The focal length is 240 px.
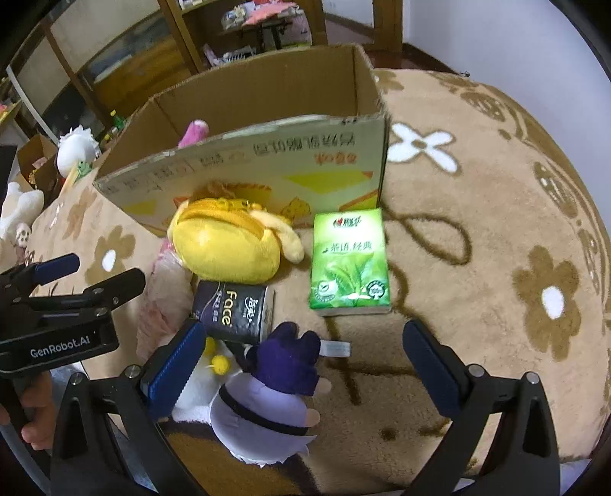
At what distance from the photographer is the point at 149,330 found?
0.169m

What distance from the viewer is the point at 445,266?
16.7 centimetres

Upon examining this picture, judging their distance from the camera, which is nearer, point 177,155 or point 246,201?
point 177,155

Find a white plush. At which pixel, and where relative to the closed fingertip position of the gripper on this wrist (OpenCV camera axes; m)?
(199, 385), offset (-0.092, 0.078, 0.036)

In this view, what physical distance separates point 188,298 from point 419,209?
0.220 metres

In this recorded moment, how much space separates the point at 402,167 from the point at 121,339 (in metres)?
0.355

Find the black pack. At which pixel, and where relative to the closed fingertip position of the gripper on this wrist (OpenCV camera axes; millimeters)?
(235, 307), offset (-53, 4, 38)

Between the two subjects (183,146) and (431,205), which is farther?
(431,205)

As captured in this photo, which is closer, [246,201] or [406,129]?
[246,201]

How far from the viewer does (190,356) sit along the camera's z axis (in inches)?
3.35

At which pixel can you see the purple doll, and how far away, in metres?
(275, 393), 0.127 metres

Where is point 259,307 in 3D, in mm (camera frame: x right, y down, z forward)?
(-32, 39, 164)

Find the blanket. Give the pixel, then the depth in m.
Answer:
(497, 214), 0.171 m

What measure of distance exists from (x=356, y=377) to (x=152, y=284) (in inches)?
7.47

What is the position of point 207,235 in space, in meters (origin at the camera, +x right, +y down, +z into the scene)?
(-0.065, -0.012, 0.149)

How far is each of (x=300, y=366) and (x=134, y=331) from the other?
0.189 meters

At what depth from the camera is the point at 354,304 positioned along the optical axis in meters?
0.143

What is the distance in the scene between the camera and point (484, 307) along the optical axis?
0.146m

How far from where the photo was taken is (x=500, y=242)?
162mm

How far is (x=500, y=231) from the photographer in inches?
6.51

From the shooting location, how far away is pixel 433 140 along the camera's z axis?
0.219 meters
